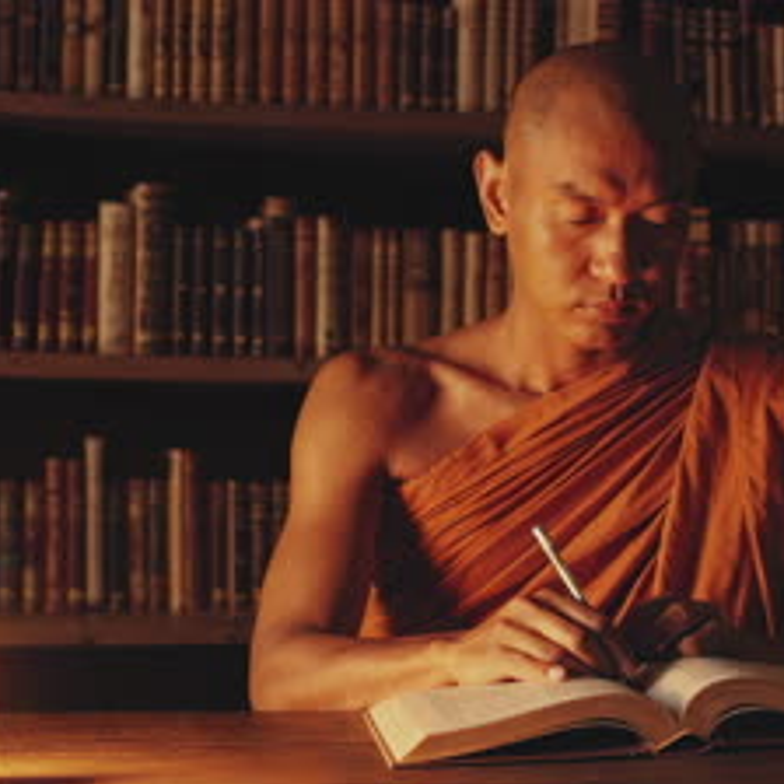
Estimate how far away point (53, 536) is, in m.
2.193
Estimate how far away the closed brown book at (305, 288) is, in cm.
223.6
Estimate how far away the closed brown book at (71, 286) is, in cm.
217.4
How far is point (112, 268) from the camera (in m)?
2.180
